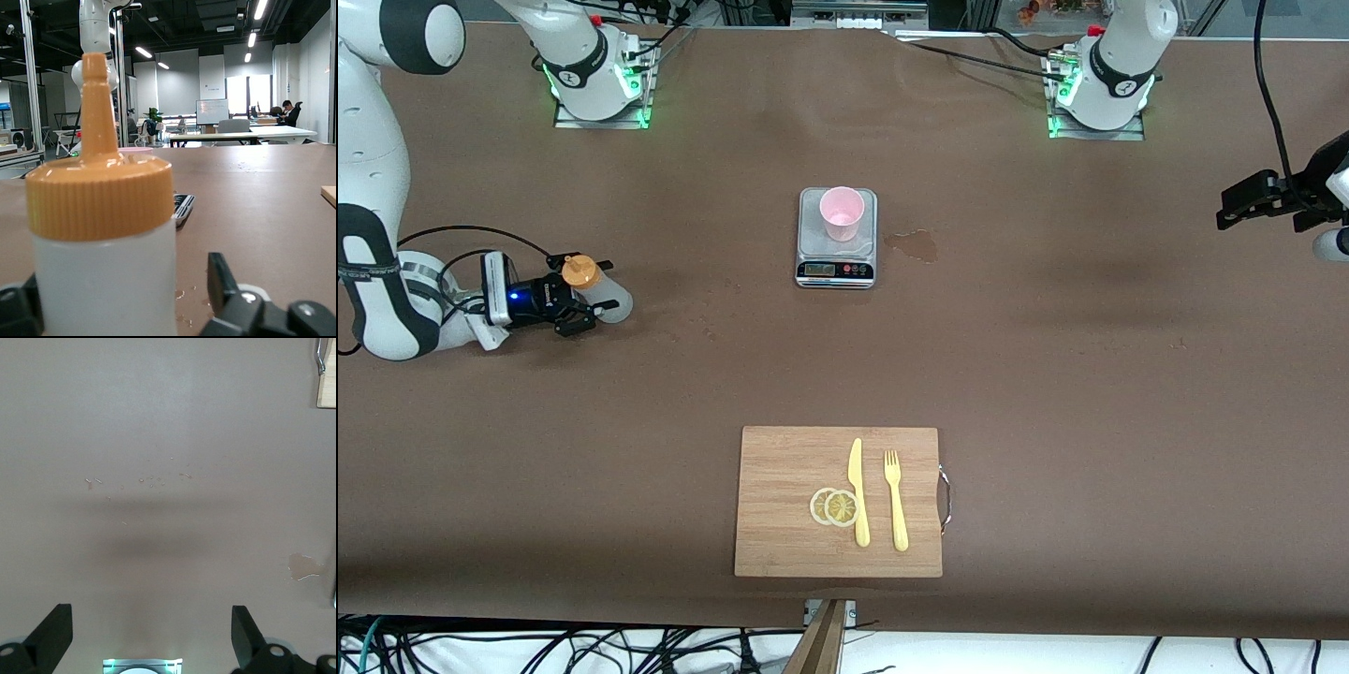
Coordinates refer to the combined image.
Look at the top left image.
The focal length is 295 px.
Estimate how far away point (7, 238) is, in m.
0.458
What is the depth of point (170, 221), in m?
0.104
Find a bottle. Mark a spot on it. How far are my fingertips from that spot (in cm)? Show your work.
Where the fingertips would meet: at (139, 261), depth ~ 16.4 cm
Bottle: at (103, 260), depth ~ 8.7 cm
Forward = object depth - fingertip depth = 8.7 - 16.4 = -7.7 cm
Right of the fingertips ~ -0.5 cm
Down from the fingertips ~ -2.9 cm
Distance = sqrt(forward**2 + right**2 + down**2) = sqrt((-7.7)**2 + (-0.5)**2 + (-2.9)**2) = 8.2 cm
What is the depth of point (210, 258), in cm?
14.4
